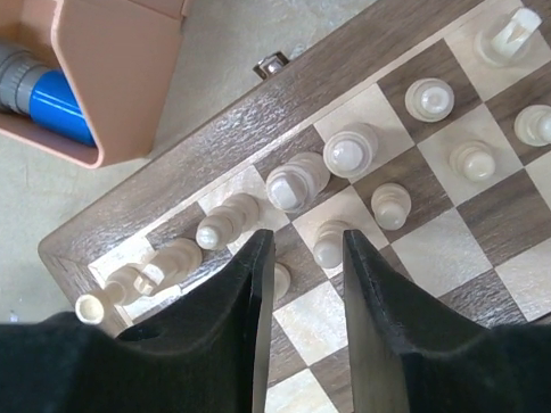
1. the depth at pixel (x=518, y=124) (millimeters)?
178 millimeters
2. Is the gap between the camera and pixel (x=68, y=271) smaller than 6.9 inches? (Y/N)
N
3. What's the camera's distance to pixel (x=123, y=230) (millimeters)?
230 millimeters
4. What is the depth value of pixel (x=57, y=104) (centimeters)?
22.0 centimeters
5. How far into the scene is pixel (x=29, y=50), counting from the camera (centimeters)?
23.1 centimeters
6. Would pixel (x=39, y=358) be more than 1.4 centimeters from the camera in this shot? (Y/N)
Y
